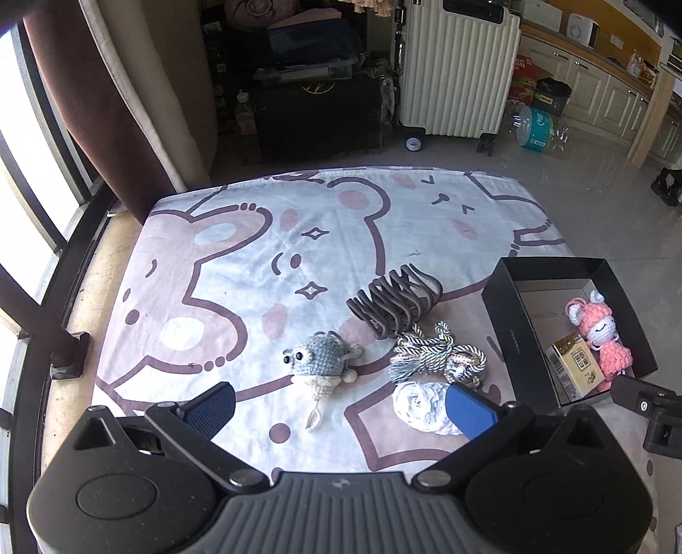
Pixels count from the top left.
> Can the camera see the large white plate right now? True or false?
false
> What's the 3D distance the surface at <196, 238> to the grey crochet toy located at <318, 362> (inches)? Just the number.
12
> How far does the surface at <573, 303> lie from the point of view of this shot (inches)? Just the number.
13
> Point to the curtain, then give the depth in inches.
<107, 98>, 11 inches
> Estimate the camera's range to the pink crochet doll. I need it in inches. Just the number.
12
